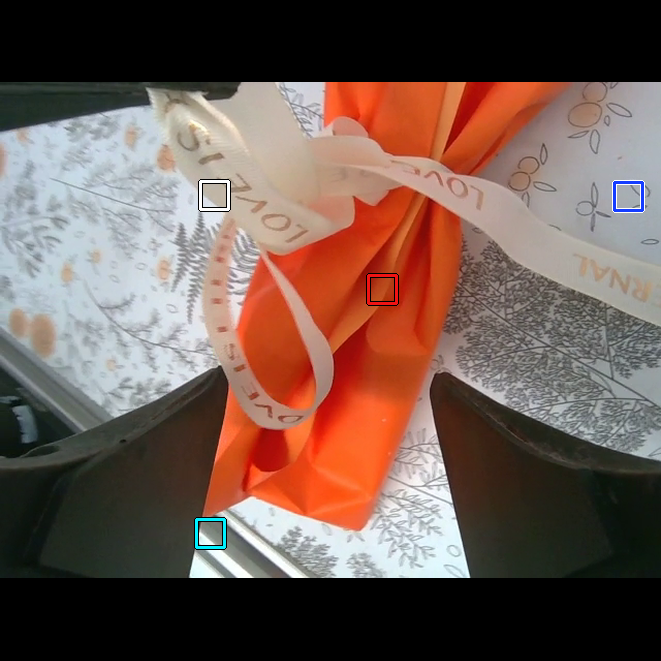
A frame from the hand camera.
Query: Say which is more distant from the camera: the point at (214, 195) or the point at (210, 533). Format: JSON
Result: {"answer": "point at (210, 533)"}
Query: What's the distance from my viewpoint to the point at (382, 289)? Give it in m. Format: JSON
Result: {"answer_m": 0.165}
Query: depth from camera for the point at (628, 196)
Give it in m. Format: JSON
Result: {"answer_m": 0.175}
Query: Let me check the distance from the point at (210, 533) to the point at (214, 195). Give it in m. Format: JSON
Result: {"answer_m": 0.262}
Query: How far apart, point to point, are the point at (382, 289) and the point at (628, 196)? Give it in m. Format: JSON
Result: {"answer_m": 0.117}
